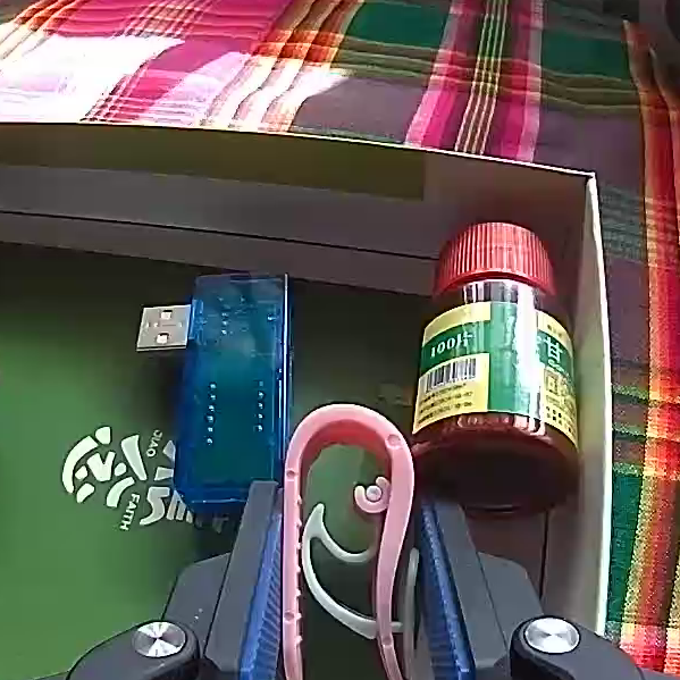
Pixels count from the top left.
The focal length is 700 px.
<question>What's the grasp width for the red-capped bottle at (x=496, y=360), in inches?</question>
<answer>1.1 inches, roughly.</answer>
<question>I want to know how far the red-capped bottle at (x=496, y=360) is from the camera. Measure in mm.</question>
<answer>The depth is 123 millimetres.</answer>
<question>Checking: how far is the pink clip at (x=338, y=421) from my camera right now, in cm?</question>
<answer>The camera is 12.5 centimetres from the pink clip at (x=338, y=421).</answer>
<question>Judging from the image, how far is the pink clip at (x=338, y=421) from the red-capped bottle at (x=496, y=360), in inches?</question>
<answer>Approximately 1.2 inches.</answer>
